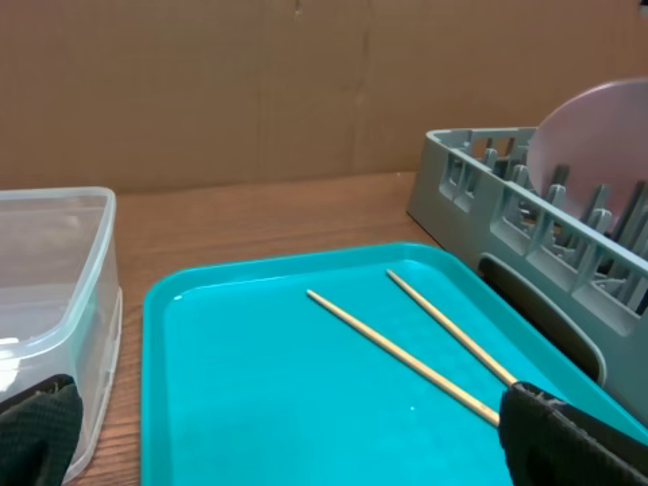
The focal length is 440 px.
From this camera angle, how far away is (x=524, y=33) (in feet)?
2.154

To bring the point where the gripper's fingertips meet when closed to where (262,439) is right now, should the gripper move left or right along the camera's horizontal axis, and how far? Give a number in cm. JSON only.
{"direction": "left", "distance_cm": 3.1}

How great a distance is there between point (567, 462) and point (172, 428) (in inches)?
10.02

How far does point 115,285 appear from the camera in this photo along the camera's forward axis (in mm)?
336

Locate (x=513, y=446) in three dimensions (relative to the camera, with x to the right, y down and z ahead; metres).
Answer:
(0.039, 0.042, 0.094)

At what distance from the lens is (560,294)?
36.6 centimetres

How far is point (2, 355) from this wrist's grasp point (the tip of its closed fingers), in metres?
0.161

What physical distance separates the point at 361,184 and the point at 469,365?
0.362 metres

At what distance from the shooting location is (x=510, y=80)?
2.255 ft

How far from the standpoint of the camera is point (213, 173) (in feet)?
1.968

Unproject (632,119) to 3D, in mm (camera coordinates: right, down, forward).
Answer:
(281, -113, 419)

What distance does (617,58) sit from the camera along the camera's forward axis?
2.414ft

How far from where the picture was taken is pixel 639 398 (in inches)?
12.47

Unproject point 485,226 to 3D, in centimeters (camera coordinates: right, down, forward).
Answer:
(15.3, -1.6, 43.1)

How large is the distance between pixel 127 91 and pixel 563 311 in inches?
20.26

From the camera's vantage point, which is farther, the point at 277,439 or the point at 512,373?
the point at 512,373

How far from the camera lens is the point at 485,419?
300 mm

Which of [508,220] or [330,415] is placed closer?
[330,415]

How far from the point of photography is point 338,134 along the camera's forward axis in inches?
24.92

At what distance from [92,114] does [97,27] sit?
98 millimetres

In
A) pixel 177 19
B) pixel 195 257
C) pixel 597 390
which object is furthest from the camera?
pixel 177 19

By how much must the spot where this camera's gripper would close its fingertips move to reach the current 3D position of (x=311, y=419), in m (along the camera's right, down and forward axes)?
(-0.001, 0.082, 0.194)

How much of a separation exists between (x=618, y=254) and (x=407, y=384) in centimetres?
17.5

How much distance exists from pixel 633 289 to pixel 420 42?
0.431 metres

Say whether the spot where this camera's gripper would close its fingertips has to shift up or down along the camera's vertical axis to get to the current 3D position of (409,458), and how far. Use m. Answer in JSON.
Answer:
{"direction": "down", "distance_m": 0.097}

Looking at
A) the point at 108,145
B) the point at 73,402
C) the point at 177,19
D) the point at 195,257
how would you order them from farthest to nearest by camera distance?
1. the point at 108,145
2. the point at 177,19
3. the point at 195,257
4. the point at 73,402

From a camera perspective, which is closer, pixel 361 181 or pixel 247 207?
pixel 247 207
